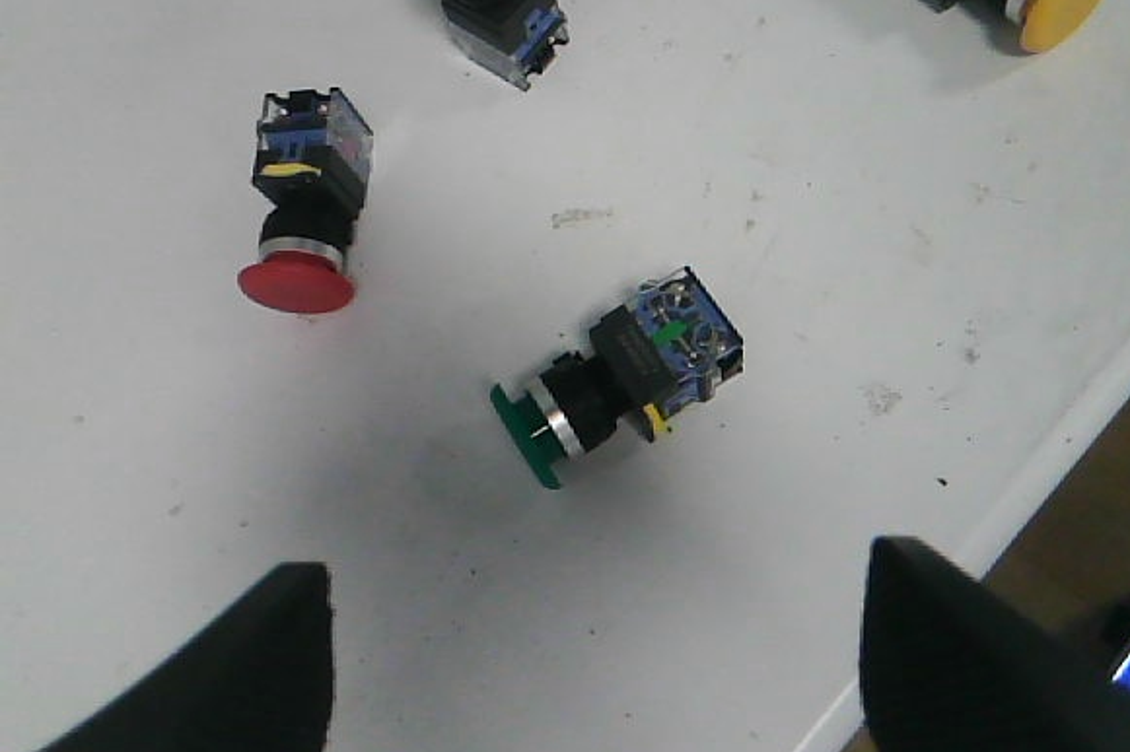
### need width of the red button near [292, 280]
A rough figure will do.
My estimate is 4 centimetres.

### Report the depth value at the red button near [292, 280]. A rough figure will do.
33 centimetres.

